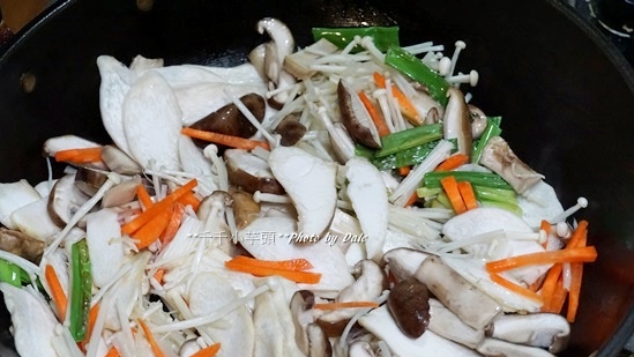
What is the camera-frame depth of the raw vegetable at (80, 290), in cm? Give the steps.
Edge pixels: (81, 239), (79, 342)
Physical size across the view ≈ 5.2 cm
Size in the image = √((81 - 79)² + (342 - 239)²) = 103 px
Focal length ≈ 1210 px
Distance from the camera = focal length · physical size / size in the image = 1210 · 5.2 / 103 = 61.1 cm
